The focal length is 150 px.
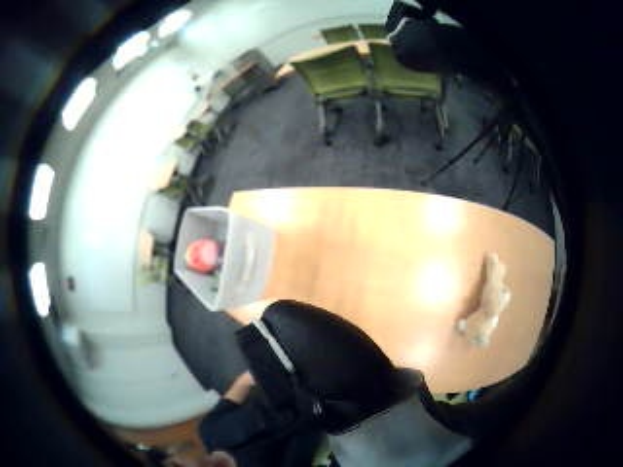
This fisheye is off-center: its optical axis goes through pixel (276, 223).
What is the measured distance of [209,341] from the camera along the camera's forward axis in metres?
1.516

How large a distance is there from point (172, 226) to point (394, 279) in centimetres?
310.5

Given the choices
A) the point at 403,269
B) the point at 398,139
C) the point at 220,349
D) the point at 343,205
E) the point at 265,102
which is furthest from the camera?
the point at 265,102

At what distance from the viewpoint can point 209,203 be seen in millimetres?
2050

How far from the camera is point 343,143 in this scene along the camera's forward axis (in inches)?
44.28

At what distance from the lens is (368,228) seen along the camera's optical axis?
0.311 meters

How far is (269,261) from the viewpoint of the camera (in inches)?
16.56

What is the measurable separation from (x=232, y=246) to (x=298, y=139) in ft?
4.818

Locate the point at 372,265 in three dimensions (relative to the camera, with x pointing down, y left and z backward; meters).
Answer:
(0.092, -0.210, -0.289)

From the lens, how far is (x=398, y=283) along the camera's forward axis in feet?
0.819

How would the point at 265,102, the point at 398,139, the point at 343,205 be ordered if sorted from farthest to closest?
1. the point at 265,102
2. the point at 398,139
3. the point at 343,205

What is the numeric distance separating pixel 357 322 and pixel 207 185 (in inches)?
96.99

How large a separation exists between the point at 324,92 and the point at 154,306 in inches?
147.93

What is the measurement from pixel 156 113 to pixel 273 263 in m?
3.412

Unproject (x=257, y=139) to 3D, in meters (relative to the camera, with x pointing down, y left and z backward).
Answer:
(-1.101, 0.243, -1.794)

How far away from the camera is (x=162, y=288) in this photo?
2.194 metres

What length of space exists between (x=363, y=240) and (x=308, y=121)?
5.187 ft

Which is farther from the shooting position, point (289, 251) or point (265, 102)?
point (265, 102)

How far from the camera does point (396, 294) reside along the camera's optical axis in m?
0.245

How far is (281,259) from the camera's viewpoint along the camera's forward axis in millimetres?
408

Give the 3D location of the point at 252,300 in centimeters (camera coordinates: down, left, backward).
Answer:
(21.2, 6.7, -38.3)

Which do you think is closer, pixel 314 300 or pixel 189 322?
pixel 314 300
